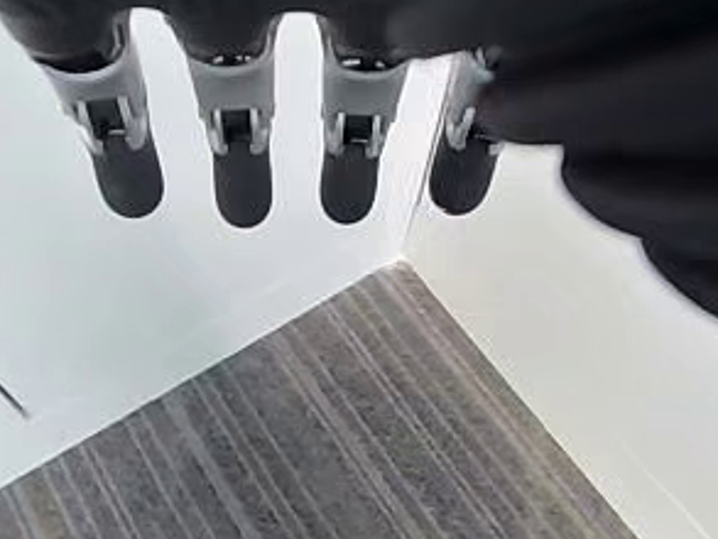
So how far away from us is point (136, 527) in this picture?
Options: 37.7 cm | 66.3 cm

66.3 cm

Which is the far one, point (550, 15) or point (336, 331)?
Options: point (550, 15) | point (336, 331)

point (336, 331)

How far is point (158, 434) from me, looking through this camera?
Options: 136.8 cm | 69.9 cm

69.9 cm

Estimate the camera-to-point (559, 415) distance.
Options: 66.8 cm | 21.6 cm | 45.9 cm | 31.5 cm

66.8 cm

